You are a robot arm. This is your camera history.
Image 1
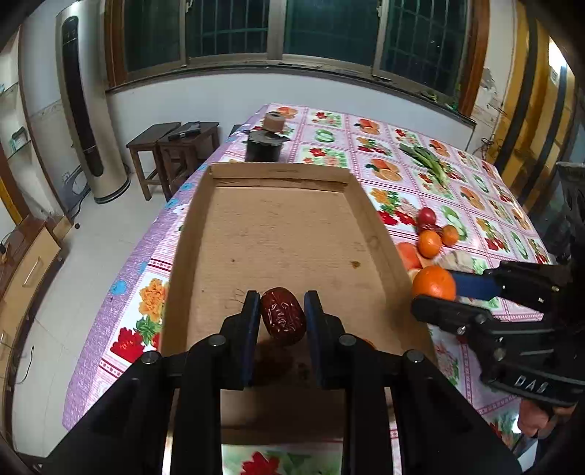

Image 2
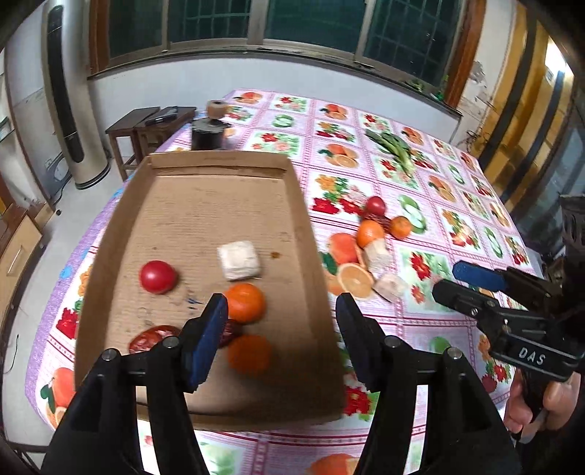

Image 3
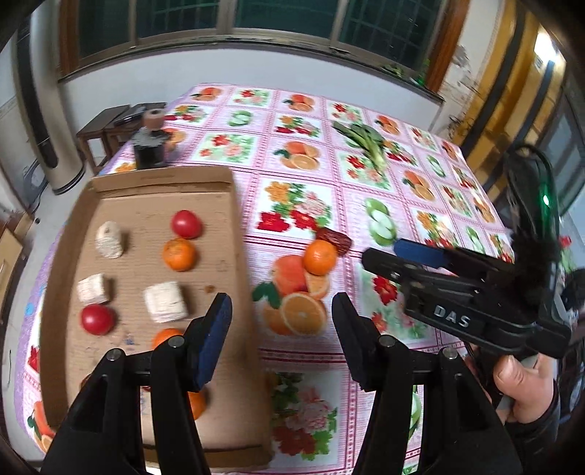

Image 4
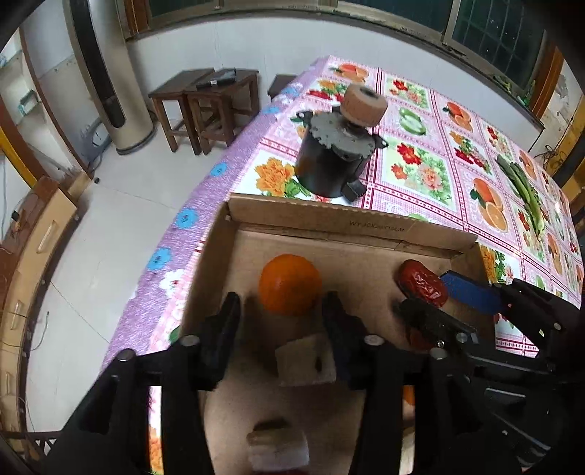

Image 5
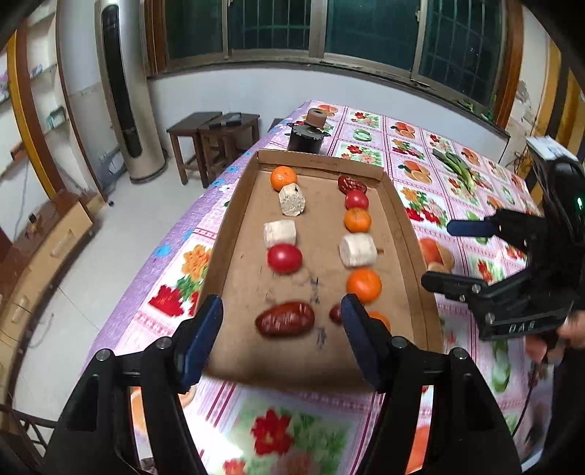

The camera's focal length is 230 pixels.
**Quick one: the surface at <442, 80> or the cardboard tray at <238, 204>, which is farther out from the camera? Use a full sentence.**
Depth comparison of the cardboard tray at <238, 204> and the surface at <442, 80>: the farther is the surface at <442, 80>.

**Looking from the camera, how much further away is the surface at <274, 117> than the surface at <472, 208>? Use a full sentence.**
The camera's distance to the surface at <274, 117> is greater than its distance to the surface at <472, 208> by 41.2 inches.

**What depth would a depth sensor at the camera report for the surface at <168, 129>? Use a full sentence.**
In this image, the depth of the surface at <168, 129> is roughly 49.2 inches.

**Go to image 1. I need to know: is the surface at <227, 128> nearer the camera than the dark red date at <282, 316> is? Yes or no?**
No

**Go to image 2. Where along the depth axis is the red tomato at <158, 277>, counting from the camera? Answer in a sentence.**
The distance from the camera to the red tomato at <158, 277> comes out to 6.7 inches.

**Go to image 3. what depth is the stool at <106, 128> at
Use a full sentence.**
The range from the camera to the stool at <106, 128> is 34.3 inches.

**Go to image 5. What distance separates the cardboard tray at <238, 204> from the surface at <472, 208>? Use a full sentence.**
The distance separating the cardboard tray at <238, 204> and the surface at <472, 208> is roughly 17.5 inches.

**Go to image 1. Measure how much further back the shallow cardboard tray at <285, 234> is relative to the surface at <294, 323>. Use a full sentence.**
The extra depth of the shallow cardboard tray at <285, 234> over the surface at <294, 323> is 5.9 inches.

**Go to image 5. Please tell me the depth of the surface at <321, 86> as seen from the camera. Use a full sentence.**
Looking through the camera, the surface at <321, 86> is about 44.5 inches away.

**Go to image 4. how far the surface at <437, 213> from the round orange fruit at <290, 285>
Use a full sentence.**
The 3D distance between the surface at <437, 213> and the round orange fruit at <290, 285> comes to 7.2 inches.

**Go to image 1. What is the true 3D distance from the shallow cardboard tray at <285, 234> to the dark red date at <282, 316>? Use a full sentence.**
The shallow cardboard tray at <285, 234> and the dark red date at <282, 316> sit about 6.1 inches from each other.

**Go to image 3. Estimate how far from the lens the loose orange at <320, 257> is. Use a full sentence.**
The z-distance from the camera to the loose orange at <320, 257> is 8.7 inches.

